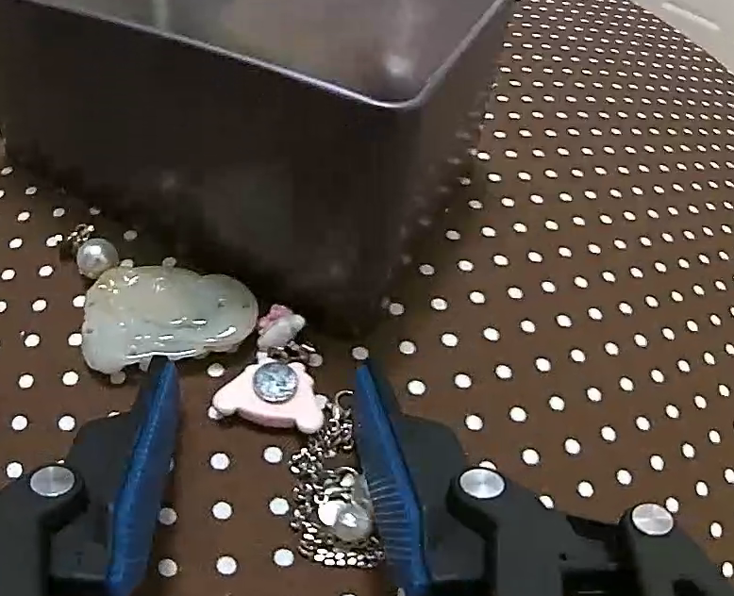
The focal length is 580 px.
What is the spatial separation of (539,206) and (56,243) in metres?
0.16

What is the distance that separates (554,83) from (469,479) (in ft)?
0.73

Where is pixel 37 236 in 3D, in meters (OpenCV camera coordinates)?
(-0.099, -0.017, 0.155)

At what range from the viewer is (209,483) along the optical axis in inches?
4.76

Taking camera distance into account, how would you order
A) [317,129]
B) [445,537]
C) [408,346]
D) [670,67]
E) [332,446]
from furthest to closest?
[670,67] > [408,346] > [332,446] > [317,129] > [445,537]

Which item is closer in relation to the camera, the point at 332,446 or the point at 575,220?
the point at 332,446

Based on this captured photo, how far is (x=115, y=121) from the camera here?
0.412 ft

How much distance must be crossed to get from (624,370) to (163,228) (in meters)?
0.14

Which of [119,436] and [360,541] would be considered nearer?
[119,436]

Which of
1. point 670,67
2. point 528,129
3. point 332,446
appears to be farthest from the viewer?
point 670,67

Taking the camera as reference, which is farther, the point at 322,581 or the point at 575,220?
the point at 575,220

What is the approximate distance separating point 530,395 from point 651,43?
0.27m

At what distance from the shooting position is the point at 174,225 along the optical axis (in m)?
0.14

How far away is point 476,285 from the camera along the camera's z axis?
6.60 inches

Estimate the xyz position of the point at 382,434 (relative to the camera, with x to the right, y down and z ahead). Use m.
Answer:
(0.003, 0.024, 0.100)

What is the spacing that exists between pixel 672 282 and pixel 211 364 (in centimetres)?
14.9

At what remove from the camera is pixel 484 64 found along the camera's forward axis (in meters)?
0.14

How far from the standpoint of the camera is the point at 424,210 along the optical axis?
152 millimetres

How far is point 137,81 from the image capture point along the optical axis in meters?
0.11

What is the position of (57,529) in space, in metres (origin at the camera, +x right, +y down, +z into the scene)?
(-0.041, 0.034, 0.068)

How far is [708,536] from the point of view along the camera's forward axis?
0.412 ft

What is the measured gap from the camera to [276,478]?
0.408ft

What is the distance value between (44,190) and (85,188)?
0.02 meters
